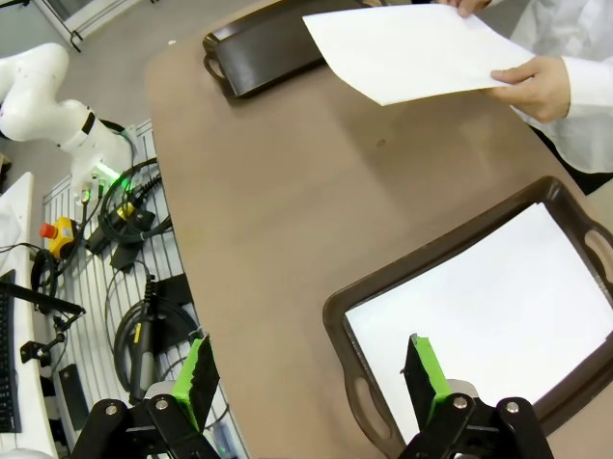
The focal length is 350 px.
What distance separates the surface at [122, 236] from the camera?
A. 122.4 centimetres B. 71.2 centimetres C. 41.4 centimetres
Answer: B.
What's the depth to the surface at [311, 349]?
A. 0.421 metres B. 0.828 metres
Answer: A.
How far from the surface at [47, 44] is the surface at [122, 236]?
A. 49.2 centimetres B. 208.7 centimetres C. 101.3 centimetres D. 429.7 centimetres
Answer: A.
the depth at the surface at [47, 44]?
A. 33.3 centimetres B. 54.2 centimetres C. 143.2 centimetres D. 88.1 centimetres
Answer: B.
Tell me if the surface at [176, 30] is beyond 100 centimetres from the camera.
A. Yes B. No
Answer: A.
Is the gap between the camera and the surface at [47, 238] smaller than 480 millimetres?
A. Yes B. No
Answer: B.
